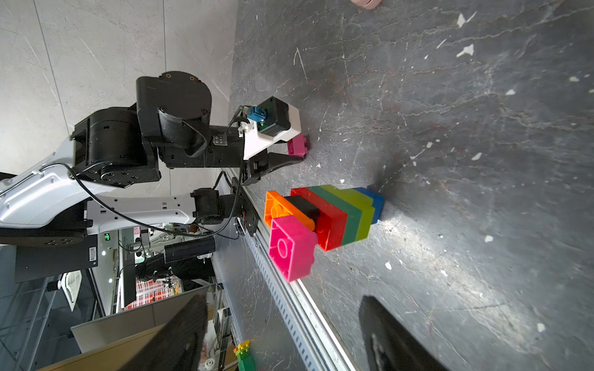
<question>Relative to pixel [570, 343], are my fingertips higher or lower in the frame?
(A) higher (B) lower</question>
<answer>A</answer>
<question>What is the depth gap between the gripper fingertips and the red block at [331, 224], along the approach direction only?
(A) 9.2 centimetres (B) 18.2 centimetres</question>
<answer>A</answer>
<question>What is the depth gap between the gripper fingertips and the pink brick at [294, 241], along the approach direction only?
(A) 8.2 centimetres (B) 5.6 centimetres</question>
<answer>B</answer>
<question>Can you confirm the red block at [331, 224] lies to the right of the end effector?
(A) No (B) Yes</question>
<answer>B</answer>
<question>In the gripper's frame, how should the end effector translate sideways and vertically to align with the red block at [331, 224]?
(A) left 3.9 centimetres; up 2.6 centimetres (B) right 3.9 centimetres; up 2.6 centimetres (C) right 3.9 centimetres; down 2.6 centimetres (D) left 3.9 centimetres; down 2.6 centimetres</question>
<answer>C</answer>
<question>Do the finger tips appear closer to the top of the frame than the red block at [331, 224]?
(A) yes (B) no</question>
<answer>B</answer>
